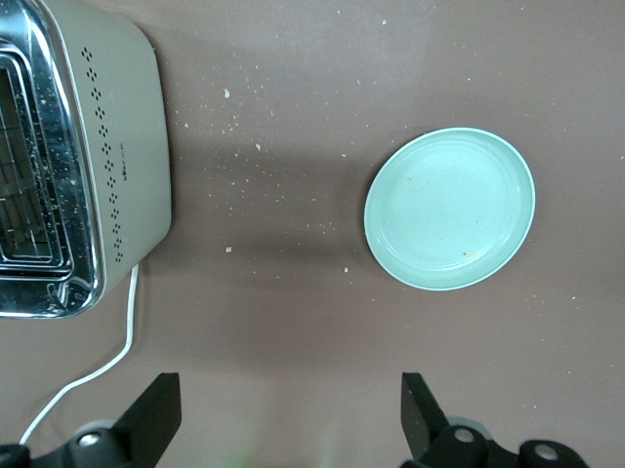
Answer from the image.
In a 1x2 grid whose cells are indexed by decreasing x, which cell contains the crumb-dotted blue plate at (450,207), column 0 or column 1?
column 0
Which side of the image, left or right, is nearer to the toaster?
left
